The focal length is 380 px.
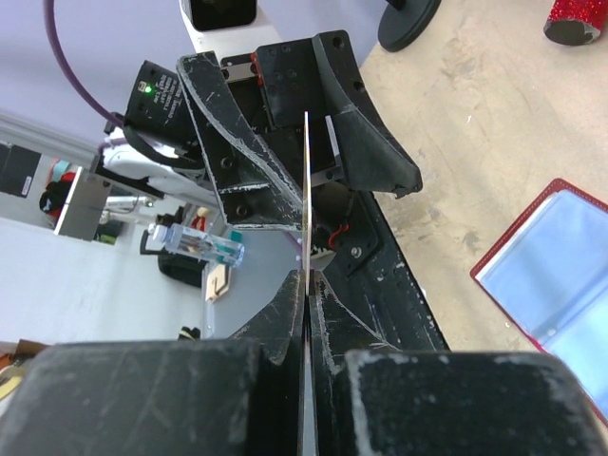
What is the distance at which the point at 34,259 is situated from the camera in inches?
96.34

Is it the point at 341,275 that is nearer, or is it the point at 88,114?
the point at 341,275

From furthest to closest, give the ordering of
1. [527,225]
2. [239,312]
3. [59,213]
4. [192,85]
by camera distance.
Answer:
[59,213]
[239,312]
[527,225]
[192,85]

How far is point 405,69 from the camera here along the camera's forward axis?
50.6 centimetres

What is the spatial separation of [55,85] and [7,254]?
7.842 feet

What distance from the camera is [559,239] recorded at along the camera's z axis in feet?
0.878

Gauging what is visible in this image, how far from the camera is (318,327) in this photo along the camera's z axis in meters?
0.088

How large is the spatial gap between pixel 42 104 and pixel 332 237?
1.746 ft

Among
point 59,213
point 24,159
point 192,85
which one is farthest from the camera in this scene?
point 59,213

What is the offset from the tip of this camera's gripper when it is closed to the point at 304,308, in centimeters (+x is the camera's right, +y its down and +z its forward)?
(-0.1, 0.3, -4.6)

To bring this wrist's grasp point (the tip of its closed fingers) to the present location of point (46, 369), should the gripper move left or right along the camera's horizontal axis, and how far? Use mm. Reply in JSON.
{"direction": "left", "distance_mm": 22}

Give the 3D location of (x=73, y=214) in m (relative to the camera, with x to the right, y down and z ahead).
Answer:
(-0.727, -0.060, 1.130)

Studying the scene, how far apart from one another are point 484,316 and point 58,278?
9.285 feet

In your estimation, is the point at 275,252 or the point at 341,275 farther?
the point at 275,252

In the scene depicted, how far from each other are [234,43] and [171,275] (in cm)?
289.2

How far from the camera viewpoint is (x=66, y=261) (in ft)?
8.419

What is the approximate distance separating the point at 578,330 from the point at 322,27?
57.3 centimetres

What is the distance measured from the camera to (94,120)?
0.640 m

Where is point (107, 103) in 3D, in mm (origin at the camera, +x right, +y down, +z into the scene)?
(-343, -220, 623)

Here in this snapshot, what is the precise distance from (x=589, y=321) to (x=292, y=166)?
21.3cm

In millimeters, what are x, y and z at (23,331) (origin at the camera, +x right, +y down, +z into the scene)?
(-1674, 565, 2143)

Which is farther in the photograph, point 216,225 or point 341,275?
point 216,225

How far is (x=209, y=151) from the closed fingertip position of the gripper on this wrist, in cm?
10.9

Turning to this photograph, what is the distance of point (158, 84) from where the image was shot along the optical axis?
0.270 m

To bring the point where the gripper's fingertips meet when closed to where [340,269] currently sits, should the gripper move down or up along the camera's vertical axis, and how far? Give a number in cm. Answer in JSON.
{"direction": "down", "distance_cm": 2.8}

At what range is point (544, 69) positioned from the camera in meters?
0.324

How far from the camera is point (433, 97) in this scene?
0.438m
